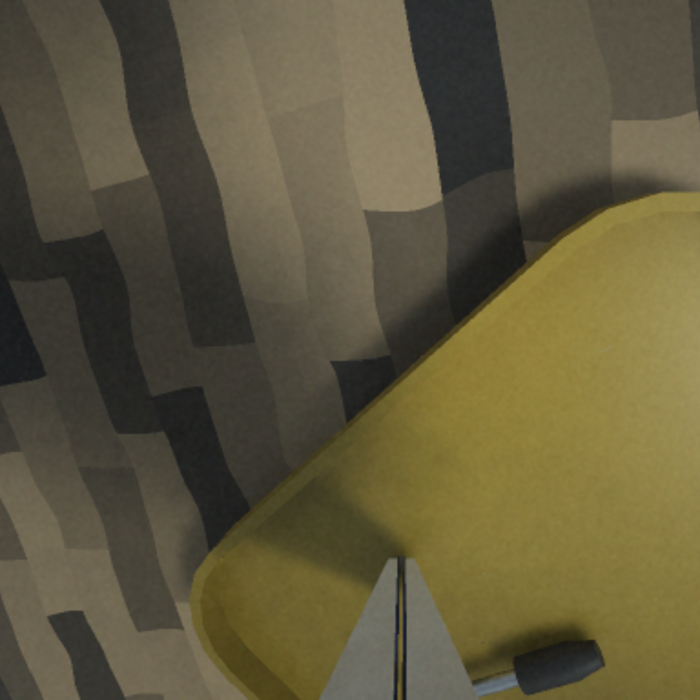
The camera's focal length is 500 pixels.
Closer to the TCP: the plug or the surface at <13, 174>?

The plug.

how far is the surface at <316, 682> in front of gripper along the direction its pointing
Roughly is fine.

15 mm.

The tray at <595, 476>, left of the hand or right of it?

Right.

